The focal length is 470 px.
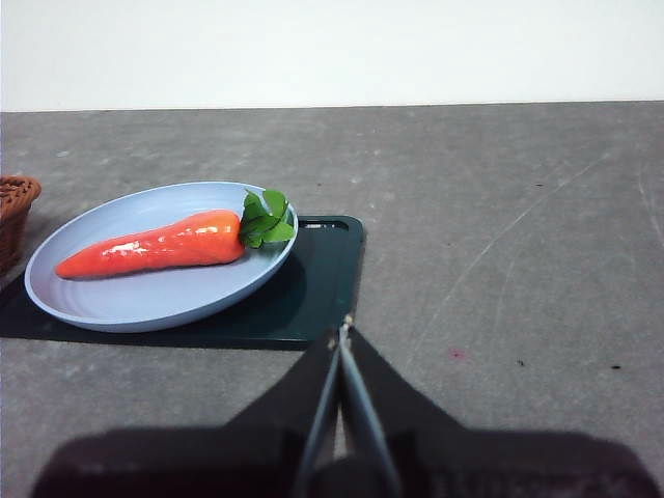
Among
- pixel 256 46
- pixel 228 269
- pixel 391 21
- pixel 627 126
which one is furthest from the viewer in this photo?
pixel 256 46

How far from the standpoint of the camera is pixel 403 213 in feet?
1.451

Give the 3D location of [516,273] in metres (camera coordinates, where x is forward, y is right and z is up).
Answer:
(0.353, 0.132, -0.019)

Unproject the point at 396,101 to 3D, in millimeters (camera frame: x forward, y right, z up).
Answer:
(728, 88, 228)

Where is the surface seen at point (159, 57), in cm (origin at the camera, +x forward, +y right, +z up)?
(73.7, -28.3, 29.8)

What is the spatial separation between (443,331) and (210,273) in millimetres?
179

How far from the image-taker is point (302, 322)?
313 millimetres

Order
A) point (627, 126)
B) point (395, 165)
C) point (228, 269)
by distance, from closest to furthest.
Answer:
1. point (228, 269)
2. point (395, 165)
3. point (627, 126)

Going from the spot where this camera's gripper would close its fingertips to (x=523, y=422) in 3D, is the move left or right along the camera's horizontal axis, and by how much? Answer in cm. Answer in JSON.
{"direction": "right", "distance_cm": 9.5}

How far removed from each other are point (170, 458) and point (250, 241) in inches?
12.17

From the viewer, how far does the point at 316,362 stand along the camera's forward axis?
0.103 meters

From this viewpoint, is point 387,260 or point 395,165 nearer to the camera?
point 387,260

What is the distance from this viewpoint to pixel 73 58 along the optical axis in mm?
755

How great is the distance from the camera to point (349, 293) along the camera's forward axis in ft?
1.090

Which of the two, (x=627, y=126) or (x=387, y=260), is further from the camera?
(x=627, y=126)

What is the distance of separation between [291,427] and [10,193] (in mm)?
420

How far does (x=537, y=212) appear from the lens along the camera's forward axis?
42.9 cm

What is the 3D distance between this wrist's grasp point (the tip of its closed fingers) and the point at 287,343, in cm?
18.2

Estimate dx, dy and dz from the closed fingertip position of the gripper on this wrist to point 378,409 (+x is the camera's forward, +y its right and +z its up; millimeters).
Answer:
(-39, 6, 0)

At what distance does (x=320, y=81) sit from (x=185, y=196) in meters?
0.375

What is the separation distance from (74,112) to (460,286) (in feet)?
2.461

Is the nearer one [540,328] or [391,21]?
[540,328]

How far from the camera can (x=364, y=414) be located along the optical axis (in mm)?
90

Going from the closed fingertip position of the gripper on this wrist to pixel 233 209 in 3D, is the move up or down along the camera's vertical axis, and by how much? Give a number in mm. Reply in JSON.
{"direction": "up", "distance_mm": 64}

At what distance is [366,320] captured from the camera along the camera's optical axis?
31.9 cm

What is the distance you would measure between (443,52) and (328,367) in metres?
0.673

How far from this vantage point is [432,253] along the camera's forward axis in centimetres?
38.2
